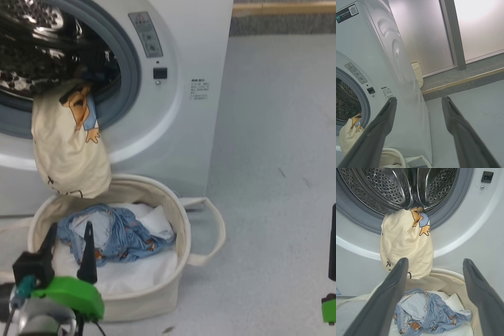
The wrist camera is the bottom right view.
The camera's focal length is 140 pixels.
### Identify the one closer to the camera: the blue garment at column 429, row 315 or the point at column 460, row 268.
The blue garment at column 429, row 315

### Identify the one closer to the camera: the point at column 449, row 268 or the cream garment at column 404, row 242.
The cream garment at column 404, row 242

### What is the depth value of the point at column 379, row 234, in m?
0.396 meters

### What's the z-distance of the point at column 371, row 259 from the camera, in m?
0.427 meters

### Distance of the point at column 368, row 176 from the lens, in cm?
63.3 centimeters

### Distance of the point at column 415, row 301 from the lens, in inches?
15.2 inches

